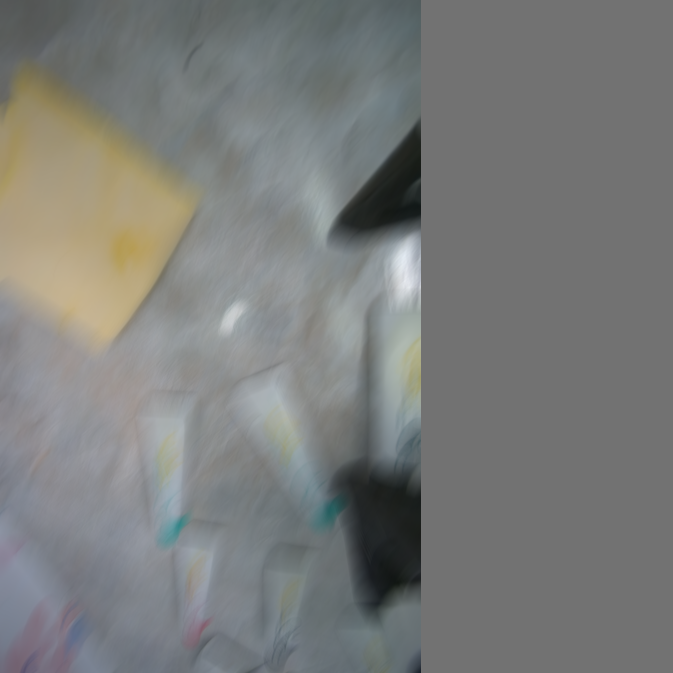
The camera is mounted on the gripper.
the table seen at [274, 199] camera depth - 19.4 centimetres
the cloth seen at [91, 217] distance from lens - 19.5 centimetres
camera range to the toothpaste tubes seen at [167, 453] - 25.8 centimetres
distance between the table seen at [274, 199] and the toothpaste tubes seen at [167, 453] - 26.3 centimetres
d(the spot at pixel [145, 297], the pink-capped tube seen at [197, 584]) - 36.8 centimetres
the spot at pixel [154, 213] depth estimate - 18.9 centimetres
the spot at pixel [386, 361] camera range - 21.3 centimetres
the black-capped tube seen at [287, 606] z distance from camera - 29.9 centimetres
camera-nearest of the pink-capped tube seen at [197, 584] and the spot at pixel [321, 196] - the spot at pixel [321, 196]
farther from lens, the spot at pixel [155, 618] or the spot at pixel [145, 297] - the spot at pixel [155, 618]
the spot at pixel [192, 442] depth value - 27.1 centimetres
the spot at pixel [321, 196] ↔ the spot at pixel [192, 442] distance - 26.5 centimetres
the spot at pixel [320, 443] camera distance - 25.0 centimetres
